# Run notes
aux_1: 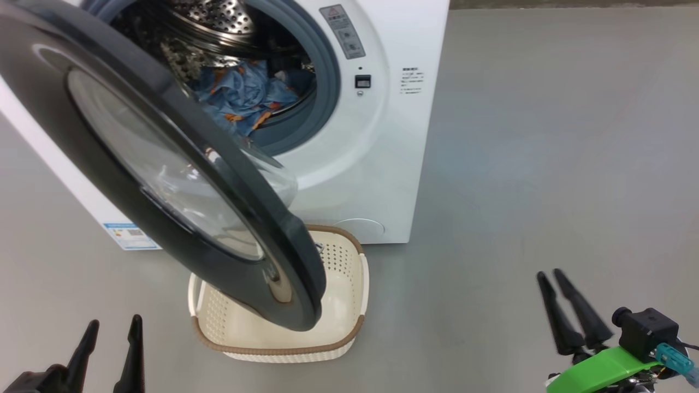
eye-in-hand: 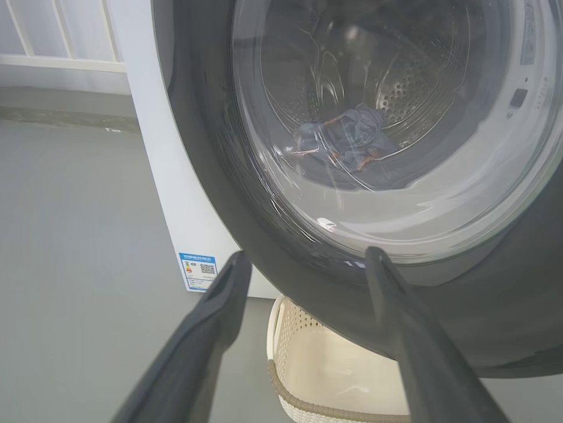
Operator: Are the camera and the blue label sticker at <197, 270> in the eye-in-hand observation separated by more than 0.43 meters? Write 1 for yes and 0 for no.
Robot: 1
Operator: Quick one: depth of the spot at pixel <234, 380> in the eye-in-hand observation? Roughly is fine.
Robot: ~0.49 meters
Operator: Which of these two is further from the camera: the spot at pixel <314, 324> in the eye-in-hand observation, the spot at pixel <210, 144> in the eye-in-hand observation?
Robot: the spot at pixel <314, 324> in the eye-in-hand observation
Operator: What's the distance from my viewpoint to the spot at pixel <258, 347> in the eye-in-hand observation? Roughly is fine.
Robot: ~0.53 meters
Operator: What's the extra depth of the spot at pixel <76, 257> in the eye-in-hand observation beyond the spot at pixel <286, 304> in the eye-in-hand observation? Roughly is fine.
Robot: ~0.22 meters
